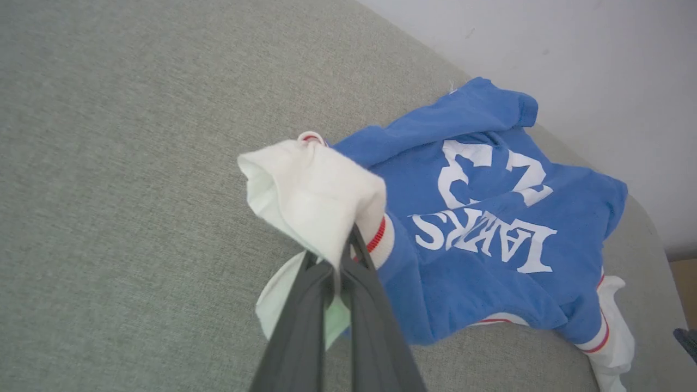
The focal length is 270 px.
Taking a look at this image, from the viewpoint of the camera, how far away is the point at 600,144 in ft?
1.864

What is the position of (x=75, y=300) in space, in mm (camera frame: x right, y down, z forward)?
(-139, 57, 132)

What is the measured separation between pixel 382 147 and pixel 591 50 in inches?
18.81

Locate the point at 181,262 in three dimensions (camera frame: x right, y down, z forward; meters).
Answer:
(-0.094, 0.041, 0.153)

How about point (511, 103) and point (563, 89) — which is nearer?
point (511, 103)

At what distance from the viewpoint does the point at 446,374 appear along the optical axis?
189mm

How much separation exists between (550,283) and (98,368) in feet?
0.996

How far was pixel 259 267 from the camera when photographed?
16.6 cm

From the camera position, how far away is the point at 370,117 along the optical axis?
0.809 ft

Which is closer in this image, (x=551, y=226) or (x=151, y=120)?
(x=151, y=120)

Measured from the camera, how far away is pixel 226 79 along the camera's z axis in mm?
203

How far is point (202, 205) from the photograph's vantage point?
166 millimetres

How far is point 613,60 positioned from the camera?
1.394 ft

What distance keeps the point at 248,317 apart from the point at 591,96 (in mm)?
664

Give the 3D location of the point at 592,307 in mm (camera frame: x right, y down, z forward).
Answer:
(199, 96, 209)

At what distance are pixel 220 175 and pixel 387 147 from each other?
0.120 meters

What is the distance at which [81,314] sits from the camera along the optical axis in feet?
0.430

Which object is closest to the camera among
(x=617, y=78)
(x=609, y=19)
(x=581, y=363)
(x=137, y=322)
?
(x=137, y=322)

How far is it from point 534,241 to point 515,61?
389 millimetres

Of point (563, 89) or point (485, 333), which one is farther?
point (563, 89)

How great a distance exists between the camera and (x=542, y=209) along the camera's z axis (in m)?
0.250

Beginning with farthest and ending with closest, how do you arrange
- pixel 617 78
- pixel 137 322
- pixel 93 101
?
1. pixel 617 78
2. pixel 93 101
3. pixel 137 322

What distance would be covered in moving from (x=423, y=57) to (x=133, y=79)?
1.014 ft
